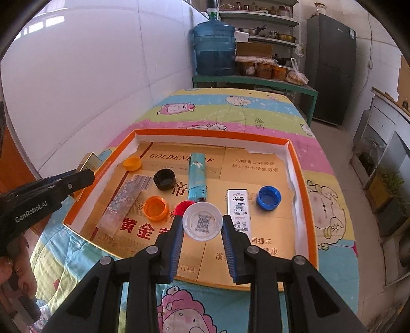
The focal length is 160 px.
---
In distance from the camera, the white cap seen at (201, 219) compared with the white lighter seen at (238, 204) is closer.
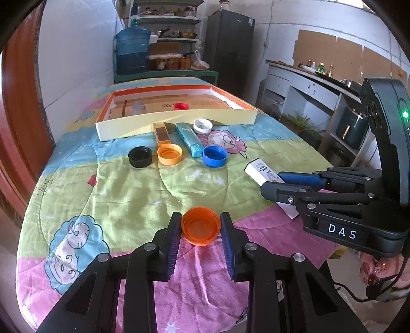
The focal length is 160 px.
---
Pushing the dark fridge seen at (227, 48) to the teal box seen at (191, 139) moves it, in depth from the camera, closer
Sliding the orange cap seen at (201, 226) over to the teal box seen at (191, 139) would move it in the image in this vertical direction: up.
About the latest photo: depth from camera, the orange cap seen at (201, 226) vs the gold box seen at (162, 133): closer
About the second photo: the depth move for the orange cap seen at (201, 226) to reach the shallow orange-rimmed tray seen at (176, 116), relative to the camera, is farther
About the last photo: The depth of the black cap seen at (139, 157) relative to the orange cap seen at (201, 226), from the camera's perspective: farther.
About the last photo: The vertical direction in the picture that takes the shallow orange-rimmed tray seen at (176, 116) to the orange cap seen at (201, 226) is down.
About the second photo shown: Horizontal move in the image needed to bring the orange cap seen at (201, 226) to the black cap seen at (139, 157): left.
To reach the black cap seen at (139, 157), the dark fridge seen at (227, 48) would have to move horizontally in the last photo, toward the left.
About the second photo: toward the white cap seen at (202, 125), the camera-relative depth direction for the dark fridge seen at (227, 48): closer
